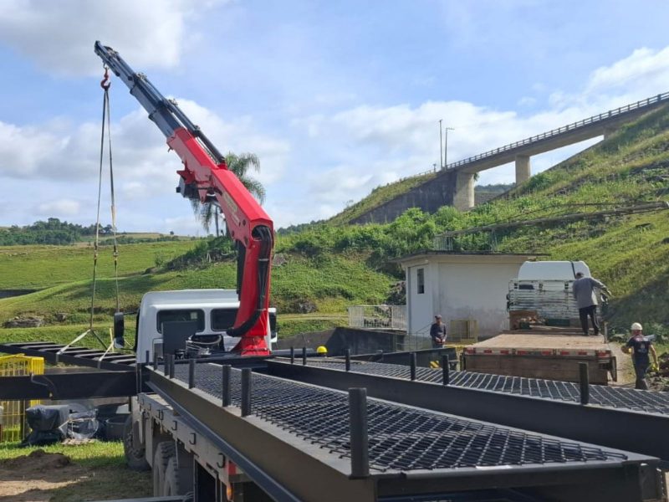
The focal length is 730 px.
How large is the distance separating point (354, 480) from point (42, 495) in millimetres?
8080

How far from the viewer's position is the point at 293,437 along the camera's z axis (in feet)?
9.84

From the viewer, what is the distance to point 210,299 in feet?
38.7

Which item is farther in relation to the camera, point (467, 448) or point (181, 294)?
point (181, 294)

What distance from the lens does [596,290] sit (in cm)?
1962

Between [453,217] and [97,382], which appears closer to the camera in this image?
[97,382]

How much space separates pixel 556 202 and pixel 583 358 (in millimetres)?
43859

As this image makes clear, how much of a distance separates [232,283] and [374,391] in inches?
1526

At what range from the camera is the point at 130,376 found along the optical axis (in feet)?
29.9

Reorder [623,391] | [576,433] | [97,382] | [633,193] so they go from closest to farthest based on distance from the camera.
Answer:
[576,433], [623,391], [97,382], [633,193]

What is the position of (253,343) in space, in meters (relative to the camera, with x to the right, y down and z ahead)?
(-1.20, 1.37, 10.83)

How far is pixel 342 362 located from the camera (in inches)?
326

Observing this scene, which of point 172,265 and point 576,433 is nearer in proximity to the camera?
point 576,433

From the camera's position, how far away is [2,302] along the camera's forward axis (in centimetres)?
4884

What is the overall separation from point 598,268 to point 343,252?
69.5 ft

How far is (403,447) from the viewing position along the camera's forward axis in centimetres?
279

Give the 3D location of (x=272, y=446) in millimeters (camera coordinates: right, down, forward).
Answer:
(-268, 838, 3133)

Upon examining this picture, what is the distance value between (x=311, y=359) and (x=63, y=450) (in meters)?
5.76

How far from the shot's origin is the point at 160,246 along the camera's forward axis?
254ft

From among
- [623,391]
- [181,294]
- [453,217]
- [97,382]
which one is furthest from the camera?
[453,217]

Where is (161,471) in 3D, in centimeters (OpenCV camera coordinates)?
(-164, 209, 691)

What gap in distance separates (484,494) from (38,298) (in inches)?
1881

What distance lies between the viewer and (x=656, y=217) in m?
38.0
